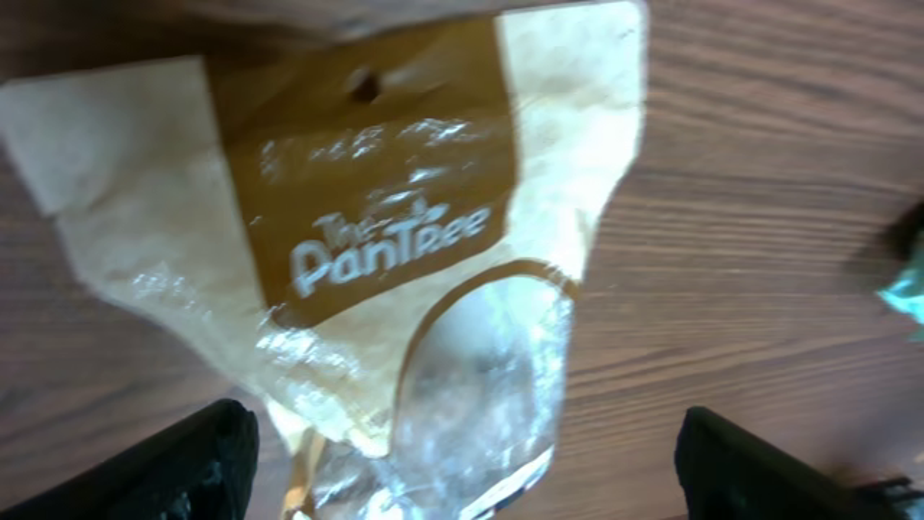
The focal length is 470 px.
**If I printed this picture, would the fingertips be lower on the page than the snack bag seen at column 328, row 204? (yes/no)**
yes

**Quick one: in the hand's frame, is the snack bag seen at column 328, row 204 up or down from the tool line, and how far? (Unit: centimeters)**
3.1 up

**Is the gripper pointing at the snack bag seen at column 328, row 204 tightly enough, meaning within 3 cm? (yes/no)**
no

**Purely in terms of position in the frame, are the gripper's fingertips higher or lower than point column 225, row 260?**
lower

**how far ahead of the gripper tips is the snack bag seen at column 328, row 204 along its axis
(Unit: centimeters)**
4.7

